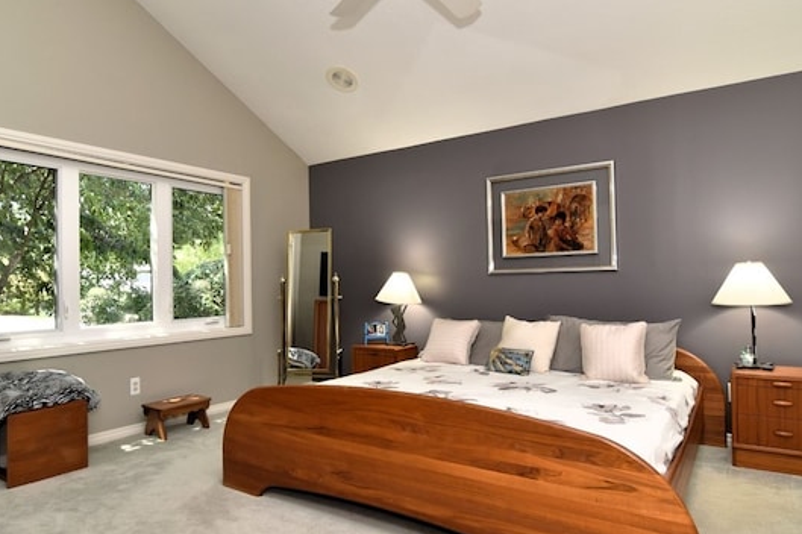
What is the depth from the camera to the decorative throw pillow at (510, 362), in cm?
335.0
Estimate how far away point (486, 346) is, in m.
3.86
